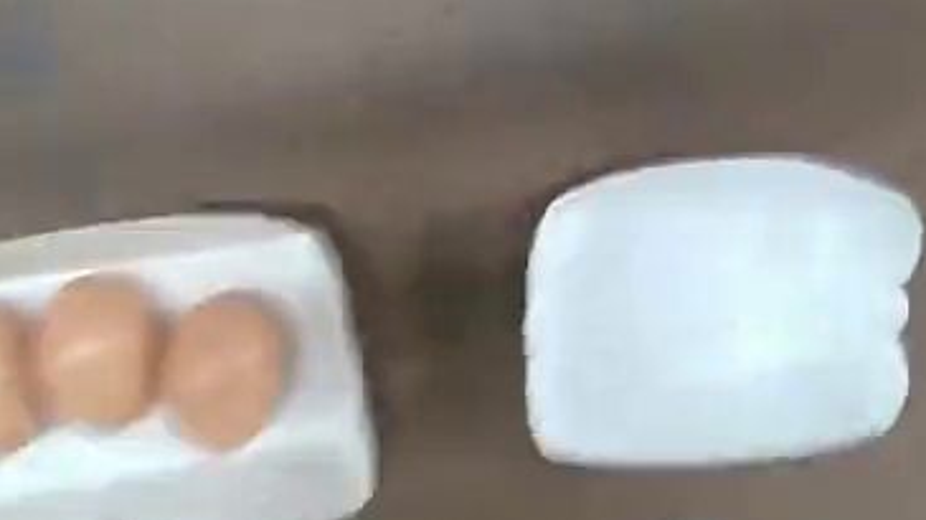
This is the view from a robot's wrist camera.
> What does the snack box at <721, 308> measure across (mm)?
147 millimetres
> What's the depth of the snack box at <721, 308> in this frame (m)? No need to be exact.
0.37 metres
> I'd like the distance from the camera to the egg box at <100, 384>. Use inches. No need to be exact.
13 inches
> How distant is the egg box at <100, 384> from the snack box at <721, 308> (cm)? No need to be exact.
22 centimetres
